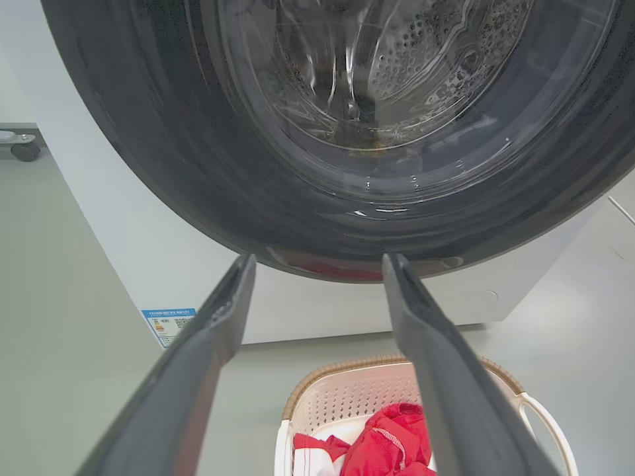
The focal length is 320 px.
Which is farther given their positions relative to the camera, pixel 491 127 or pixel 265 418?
pixel 265 418

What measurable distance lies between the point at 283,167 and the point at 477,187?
0.665 ft

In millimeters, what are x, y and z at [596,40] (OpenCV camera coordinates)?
(227, -161, 256)

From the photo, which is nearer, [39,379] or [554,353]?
[39,379]

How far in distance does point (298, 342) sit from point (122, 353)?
0.28 meters

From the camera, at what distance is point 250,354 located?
533 mm

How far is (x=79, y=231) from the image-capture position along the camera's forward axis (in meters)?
0.67

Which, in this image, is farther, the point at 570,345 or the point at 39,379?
the point at 570,345

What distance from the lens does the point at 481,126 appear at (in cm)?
33.1

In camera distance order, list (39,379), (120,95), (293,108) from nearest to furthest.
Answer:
(120,95) → (293,108) → (39,379)

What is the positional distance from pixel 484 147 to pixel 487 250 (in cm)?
11.4

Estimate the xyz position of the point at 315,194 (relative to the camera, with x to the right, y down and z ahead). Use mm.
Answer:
(-1, -42, 315)

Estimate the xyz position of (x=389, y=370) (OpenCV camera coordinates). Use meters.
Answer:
(0.095, 0.174, 0.415)

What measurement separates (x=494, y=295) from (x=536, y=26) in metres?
0.38

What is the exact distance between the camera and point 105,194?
0.960ft

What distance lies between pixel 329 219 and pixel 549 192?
0.752 ft

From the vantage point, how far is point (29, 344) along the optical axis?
489 millimetres

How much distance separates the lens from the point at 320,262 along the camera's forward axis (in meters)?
0.34

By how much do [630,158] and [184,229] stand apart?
0.45m

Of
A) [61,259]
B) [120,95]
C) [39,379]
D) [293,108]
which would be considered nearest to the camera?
[120,95]

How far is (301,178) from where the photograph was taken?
30.8 centimetres

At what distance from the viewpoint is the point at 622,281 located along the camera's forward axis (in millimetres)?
780

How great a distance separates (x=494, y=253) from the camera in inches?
14.56
